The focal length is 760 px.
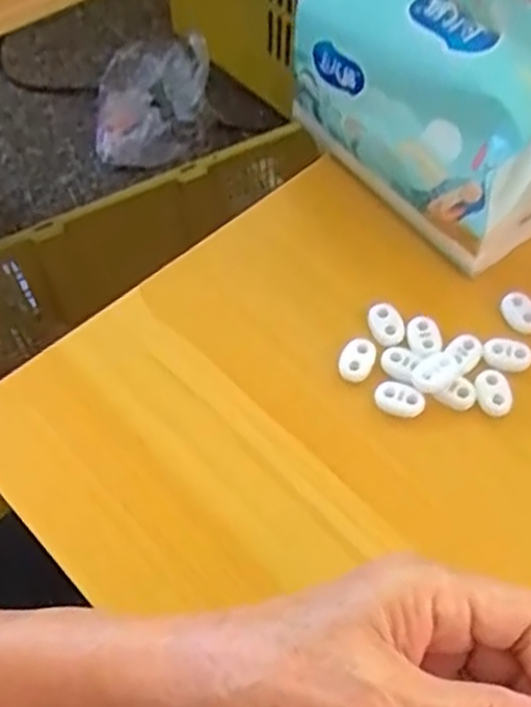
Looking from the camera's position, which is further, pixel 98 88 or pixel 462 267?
pixel 98 88

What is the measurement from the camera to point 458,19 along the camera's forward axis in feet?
1.166

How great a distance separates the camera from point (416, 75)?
14.40 inches

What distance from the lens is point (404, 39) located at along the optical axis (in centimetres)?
36.6

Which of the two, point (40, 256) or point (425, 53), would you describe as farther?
point (40, 256)

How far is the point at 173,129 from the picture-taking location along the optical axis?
43.03 inches

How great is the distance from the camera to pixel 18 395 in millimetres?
353

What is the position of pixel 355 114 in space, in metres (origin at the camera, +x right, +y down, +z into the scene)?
(0.044, -0.115, 0.391)

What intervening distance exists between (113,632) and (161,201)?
627 mm

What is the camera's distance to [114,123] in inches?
45.12

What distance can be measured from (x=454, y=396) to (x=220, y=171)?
541 mm

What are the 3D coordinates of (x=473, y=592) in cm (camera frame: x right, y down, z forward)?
(6.7, 7.7, 23.5)

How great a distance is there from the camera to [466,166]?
0.359 meters

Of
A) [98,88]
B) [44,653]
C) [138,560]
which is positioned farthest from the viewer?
[98,88]

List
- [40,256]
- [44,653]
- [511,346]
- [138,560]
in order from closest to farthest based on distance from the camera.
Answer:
[44,653], [138,560], [511,346], [40,256]

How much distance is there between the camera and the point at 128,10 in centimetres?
124.2

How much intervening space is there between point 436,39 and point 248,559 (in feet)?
0.793

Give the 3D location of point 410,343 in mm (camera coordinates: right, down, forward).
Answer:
(68, -3, 360)

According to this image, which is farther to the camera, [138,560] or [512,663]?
[138,560]

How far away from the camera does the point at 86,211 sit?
79.4 centimetres

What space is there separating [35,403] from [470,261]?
0.712 ft

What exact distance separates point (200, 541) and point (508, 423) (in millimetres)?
149

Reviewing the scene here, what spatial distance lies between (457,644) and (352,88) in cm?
26.6
